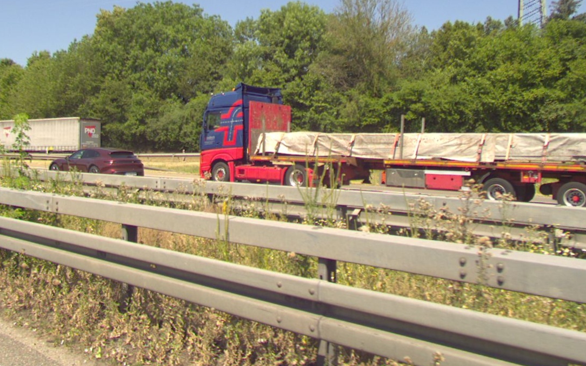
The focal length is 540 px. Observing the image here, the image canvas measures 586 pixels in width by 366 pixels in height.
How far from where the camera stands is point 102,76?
61.9 metres

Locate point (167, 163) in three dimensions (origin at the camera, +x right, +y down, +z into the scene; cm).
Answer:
(-437, -65, 1843)

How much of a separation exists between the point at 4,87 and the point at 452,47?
61.1 metres

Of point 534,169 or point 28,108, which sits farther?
point 28,108

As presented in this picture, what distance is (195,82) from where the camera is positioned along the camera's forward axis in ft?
196

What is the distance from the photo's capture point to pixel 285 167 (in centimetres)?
1984

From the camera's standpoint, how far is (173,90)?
212ft

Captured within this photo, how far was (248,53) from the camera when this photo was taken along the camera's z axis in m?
53.4

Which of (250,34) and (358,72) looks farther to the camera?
(250,34)

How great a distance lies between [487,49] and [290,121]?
2844 cm

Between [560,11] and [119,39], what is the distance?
2365 inches

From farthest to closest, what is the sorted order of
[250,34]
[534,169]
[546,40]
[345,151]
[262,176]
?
[250,34], [546,40], [262,176], [345,151], [534,169]

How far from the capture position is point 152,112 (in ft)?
188

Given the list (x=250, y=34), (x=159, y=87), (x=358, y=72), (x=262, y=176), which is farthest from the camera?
(x=159, y=87)

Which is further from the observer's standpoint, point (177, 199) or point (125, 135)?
point (125, 135)

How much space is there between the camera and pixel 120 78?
62449 millimetres

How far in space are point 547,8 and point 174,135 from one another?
5657 centimetres

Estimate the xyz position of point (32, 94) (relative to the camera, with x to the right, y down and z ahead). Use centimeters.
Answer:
(-3360, -1103, 6630)

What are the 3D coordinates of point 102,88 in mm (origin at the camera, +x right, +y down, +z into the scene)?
(-22244, -10676, 60621)

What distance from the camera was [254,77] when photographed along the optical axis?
50.6 m

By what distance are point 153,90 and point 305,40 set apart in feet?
72.4

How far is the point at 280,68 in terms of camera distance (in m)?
51.0

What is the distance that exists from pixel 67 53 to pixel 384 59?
41.3m
